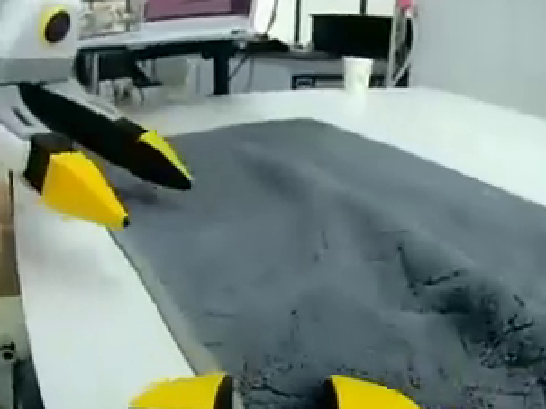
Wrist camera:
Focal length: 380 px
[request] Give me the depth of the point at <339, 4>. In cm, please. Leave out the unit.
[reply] 388.2
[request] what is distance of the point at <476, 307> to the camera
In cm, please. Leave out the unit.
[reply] 15.6
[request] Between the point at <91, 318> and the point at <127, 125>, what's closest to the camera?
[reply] point at <91, 318>
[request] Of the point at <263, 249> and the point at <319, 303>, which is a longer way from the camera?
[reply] point at <263, 249>
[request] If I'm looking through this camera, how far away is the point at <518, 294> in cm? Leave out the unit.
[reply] 16.8
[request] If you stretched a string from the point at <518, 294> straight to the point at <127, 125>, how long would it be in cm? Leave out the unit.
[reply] 26.1
